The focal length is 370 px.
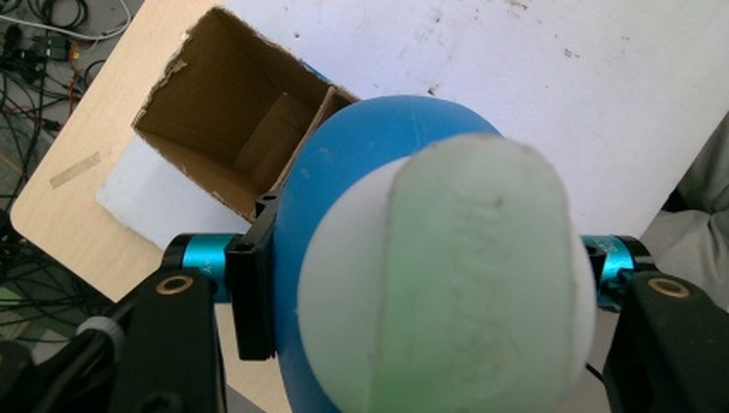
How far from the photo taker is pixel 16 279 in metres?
1.070

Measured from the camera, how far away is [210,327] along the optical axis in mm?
63

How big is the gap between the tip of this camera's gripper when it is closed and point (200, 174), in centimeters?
18.7

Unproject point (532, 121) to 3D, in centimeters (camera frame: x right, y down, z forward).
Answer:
(17.2, -8.8, 38.2)

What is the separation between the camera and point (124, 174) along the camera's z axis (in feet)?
1.363

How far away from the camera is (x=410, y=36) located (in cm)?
39.2

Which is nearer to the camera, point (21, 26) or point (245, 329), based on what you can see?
point (245, 329)

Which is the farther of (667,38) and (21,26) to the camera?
(21,26)

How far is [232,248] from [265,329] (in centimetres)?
2.0

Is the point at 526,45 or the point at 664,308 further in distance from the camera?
the point at 526,45

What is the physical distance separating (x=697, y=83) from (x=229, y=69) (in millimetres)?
448

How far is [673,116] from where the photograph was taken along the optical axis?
0.373 meters

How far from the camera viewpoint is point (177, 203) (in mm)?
410

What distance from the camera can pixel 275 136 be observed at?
0.398 meters

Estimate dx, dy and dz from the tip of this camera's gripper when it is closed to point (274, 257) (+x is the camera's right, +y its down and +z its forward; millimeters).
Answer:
(-31, 4, -26)

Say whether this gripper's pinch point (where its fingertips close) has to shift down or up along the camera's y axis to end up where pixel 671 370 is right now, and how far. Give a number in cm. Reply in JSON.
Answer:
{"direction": "down", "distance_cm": 1.7}

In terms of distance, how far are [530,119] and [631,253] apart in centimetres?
32.9

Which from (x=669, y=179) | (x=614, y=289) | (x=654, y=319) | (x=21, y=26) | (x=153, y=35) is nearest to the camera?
(x=654, y=319)

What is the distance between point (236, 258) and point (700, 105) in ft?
1.573

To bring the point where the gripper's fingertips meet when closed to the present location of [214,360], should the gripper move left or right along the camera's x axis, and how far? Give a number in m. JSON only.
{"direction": "left", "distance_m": 0.032}

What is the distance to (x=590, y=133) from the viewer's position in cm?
37.8

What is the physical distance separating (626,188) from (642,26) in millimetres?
165

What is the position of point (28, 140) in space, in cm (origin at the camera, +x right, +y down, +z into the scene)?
(-104.2, -20.6, 114.7)

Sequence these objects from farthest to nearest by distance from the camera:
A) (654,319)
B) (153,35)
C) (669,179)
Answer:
(153,35)
(669,179)
(654,319)

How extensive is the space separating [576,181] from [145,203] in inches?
18.19

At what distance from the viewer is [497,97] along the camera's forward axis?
15.14 inches

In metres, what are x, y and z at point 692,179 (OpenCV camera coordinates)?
(0.482, -0.040, 0.546)
